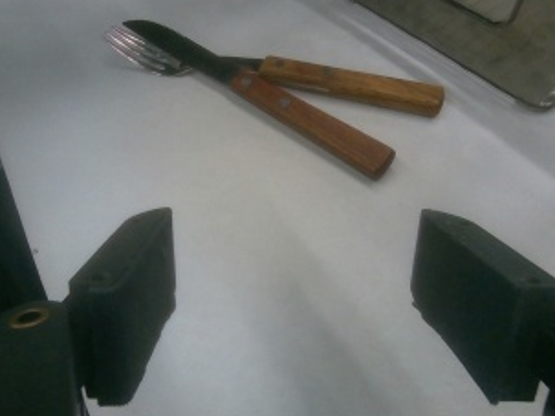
the point at (367, 39) depth from viewpoint: 0.246 metres.
distance from camera to the wooden-handled knife at pixel (301, 116): 0.199 metres.
the point at (209, 66) depth from viewpoint: 0.230 metres.
farther from viewpoint the point at (361, 17) vs the point at (440, 356): The point at (361, 17).
the point at (477, 336) range from camera: 0.079 metres.
